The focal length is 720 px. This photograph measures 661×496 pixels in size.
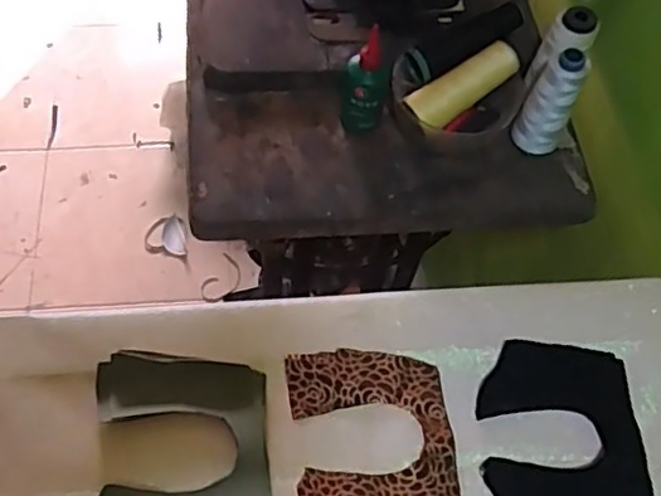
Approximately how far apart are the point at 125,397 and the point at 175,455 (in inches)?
2.37

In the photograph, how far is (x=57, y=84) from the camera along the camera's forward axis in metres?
1.753

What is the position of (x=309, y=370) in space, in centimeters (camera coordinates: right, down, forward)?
(-1.8, 9.9, 58.5)

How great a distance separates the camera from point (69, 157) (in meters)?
1.619

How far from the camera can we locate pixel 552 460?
0.572m

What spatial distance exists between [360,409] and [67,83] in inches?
58.17

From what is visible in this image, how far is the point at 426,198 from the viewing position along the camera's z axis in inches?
28.06

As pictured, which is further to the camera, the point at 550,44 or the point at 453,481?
the point at 550,44

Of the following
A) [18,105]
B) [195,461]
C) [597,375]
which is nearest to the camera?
[195,461]

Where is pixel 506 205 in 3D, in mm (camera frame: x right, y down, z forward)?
(169, -41, 716)

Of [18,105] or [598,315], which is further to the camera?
[18,105]

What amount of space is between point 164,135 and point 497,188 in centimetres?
110.7

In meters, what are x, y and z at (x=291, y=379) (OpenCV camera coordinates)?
(-0.032, 0.106, 0.581)

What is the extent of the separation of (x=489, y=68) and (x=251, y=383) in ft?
1.220

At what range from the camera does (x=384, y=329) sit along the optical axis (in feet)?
1.996

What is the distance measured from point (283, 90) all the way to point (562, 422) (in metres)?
0.415

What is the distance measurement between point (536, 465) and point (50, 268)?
1173mm

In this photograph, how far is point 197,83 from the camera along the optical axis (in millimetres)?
754

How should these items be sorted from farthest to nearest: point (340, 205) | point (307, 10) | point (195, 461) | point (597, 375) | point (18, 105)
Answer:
point (18, 105), point (307, 10), point (340, 205), point (597, 375), point (195, 461)

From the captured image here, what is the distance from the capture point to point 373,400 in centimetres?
58.2

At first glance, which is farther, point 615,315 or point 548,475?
point 615,315

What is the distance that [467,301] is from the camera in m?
0.624

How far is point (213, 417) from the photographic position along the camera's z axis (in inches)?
21.93
